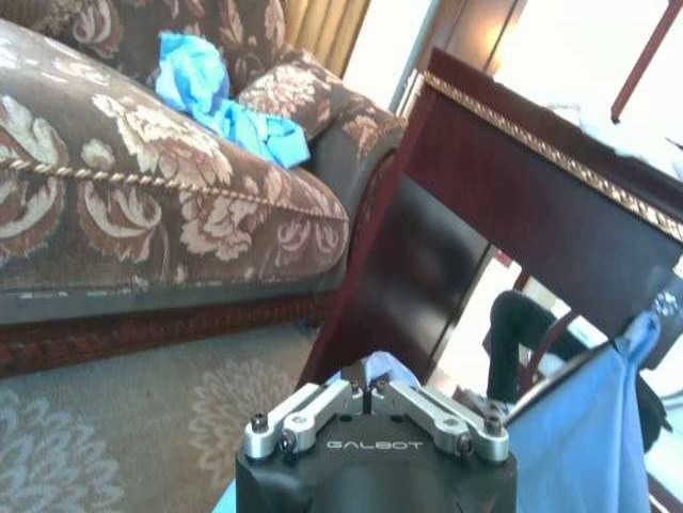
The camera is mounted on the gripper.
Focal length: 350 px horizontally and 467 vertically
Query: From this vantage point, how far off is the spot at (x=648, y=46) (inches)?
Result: 90.6 in
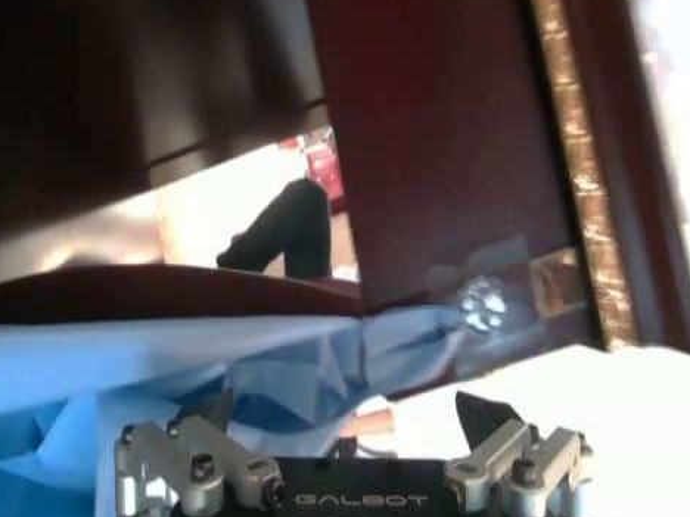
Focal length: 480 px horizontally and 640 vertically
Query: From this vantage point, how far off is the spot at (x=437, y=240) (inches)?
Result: 11.7 in
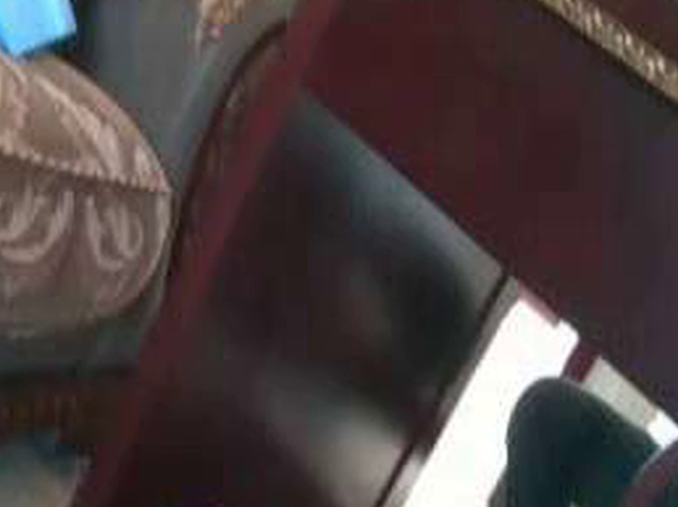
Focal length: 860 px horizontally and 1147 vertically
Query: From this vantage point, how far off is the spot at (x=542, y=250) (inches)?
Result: 23.5 in
